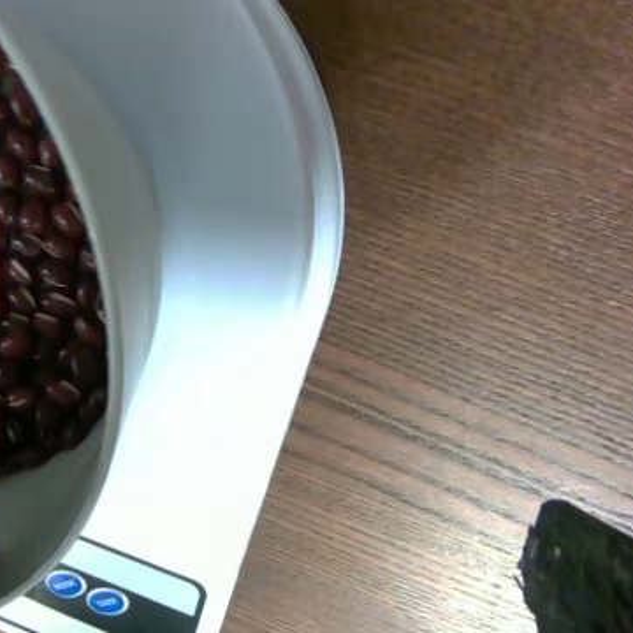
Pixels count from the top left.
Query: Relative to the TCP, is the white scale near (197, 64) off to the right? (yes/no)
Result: No.
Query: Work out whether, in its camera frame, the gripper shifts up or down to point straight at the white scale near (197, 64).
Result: The gripper should go up.
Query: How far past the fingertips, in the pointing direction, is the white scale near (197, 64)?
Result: 1.7 in from the fingertips.
